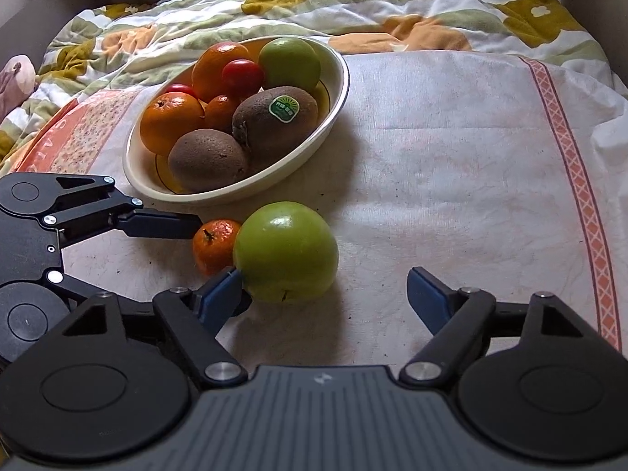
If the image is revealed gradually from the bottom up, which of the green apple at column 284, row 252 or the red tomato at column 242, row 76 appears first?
the green apple
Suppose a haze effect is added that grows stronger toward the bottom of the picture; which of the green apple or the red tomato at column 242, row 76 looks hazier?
the green apple
